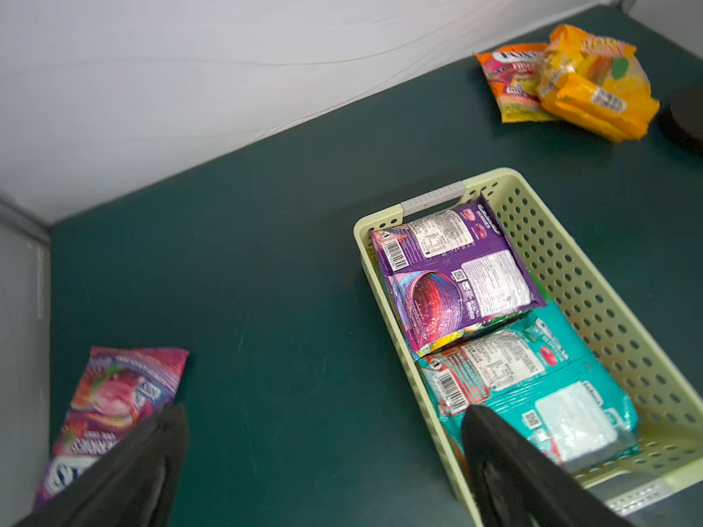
<question>So how far is pixel 129,483 from the pink bag seen at 121,388?</question>
<answer>That's roughly 34.7 cm.</answer>
<question>So how far is pixel 322,288 from pixel 565,491?</question>
<answer>That's roughly 34.4 cm.</answer>
<question>So how far is pixel 380,456 from pixel 470,435?</question>
<answer>That's roughly 26.4 cm.</answer>
<question>So how far is pixel 238,20 from pixel 385,276?</question>
<answer>That's roughly 36.4 cm.</answer>
<question>Is the camera more than 2.7 cm away from pixel 565,491?</question>
<answer>Yes.</answer>
<question>How far is pixel 385,276 from where the picture was taken?</question>
<answer>The camera is 33.3 cm from pixel 385,276.</answer>
<question>Pixel 322,288 is it farther from camera than pixel 129,483?</question>
<answer>Yes.</answer>
<question>depth of the pink bag seen at 121,388</question>
<answer>32.5 cm.</answer>
